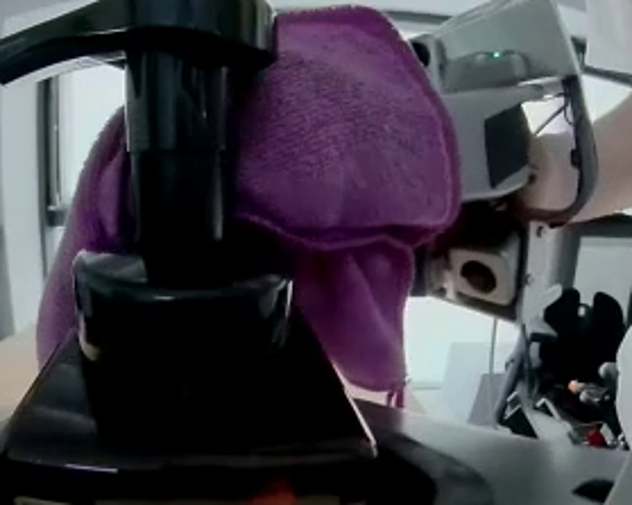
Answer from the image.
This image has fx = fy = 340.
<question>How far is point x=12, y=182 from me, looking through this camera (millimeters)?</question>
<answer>980 mm from the camera.</answer>
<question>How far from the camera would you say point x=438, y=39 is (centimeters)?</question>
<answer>I'd estimate 16.3 cm.</answer>
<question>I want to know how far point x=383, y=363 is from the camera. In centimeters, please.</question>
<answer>Approximately 11.9 cm.</answer>
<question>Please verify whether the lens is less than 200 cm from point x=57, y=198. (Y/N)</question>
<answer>Y.</answer>
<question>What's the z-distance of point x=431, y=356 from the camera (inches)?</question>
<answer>Its depth is about 70.6 in.</answer>
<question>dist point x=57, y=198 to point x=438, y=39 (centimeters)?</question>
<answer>163.4 cm</answer>
